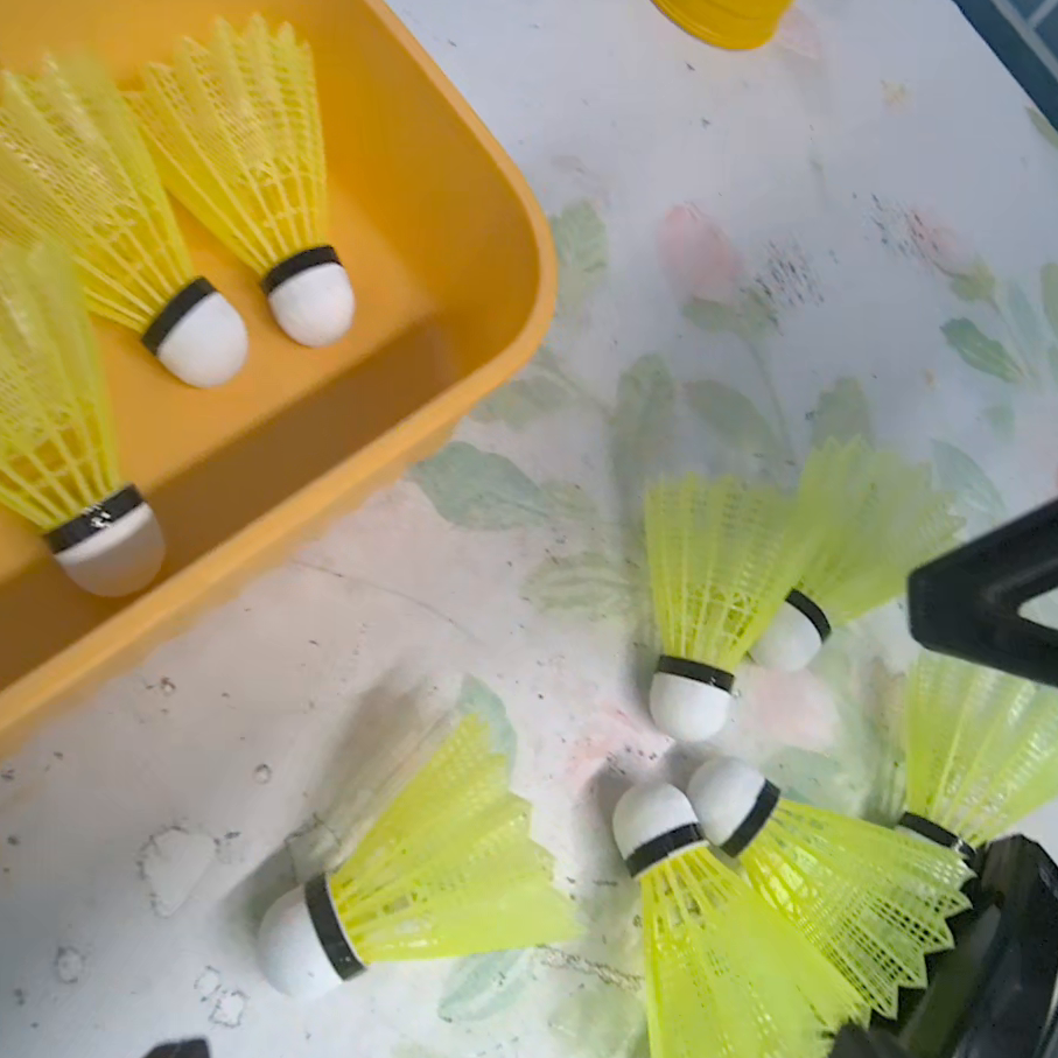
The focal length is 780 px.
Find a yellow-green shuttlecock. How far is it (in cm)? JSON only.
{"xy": [439, 888], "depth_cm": 19.7}
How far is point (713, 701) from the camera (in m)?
0.257
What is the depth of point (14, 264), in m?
0.182
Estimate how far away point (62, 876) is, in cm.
20.0
